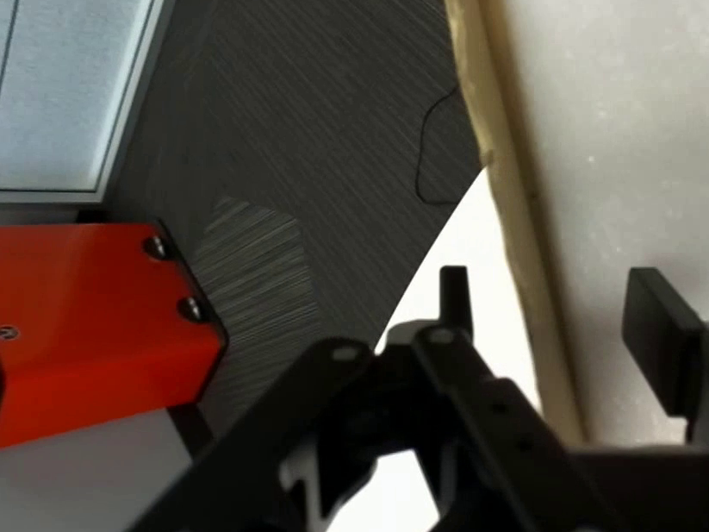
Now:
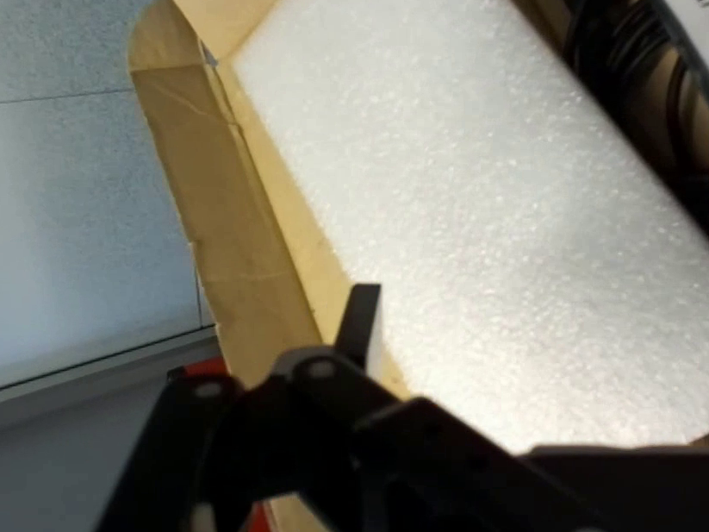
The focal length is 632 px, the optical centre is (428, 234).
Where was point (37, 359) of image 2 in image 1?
out of view
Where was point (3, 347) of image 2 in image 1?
out of view
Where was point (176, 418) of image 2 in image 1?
on the gripper
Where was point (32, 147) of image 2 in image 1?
out of view
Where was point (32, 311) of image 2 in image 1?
out of view
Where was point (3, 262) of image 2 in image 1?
out of view
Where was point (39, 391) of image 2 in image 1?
out of view
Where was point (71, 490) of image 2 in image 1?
out of view
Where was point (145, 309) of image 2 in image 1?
out of view
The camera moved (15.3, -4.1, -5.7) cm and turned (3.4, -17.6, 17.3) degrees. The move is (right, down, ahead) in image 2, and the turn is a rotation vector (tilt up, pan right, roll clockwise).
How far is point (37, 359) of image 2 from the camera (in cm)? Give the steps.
Same point in image 1: out of view, so can't triangulate
Estimated depth ≈ 231.6 cm
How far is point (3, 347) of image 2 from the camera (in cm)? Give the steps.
Same point in image 1: out of view, so can't triangulate
Estimated depth ≈ 221.5 cm
